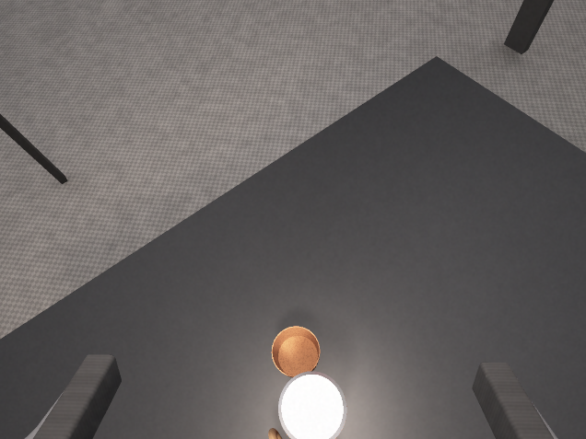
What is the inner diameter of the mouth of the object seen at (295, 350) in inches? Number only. 2.4
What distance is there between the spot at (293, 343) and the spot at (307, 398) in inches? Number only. 5.2
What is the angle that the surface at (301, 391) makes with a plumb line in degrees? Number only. 90
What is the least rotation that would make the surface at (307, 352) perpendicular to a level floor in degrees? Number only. 90
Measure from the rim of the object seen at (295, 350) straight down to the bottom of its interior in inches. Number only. 1.6
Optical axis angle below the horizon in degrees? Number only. 61
